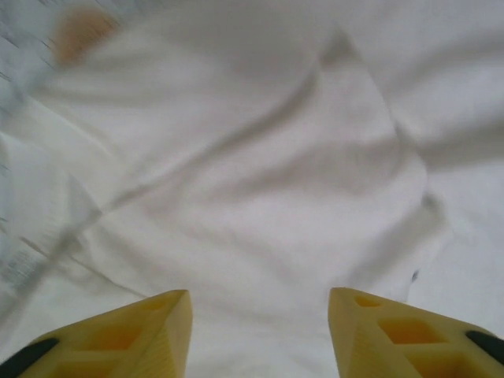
Q1. What forward advance puts the fingertips level with the off-white cloth at pixel <226, 130>?
1) 25.5 centimeters 2) 11.0 centimeters 3) 16.7 centimeters
A1. 2) 11.0 centimeters

Q2. The off-white cloth at pixel <226, 130>, relative to the gripper: left side or right side?
1) right 2) left
A2. 2) left

